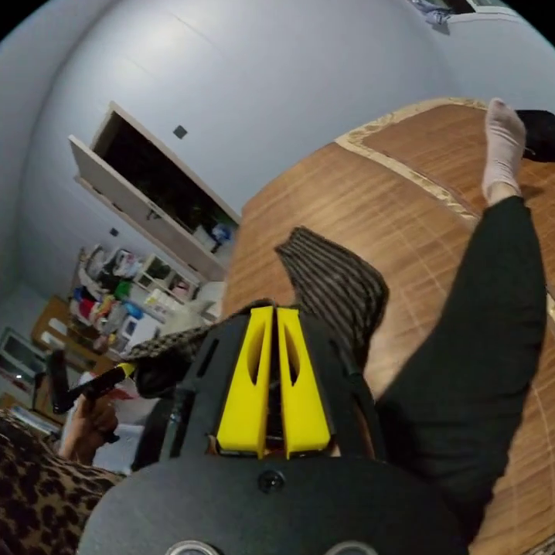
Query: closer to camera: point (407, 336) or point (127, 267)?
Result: point (407, 336)
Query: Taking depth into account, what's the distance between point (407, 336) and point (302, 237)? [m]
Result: 0.46 m
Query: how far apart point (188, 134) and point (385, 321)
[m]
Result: 2.26 m
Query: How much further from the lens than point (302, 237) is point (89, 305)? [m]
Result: 1.69 m
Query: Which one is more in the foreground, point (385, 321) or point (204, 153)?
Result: point (385, 321)
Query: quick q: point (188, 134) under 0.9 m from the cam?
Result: no
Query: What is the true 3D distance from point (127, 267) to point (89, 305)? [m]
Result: 0.91 m
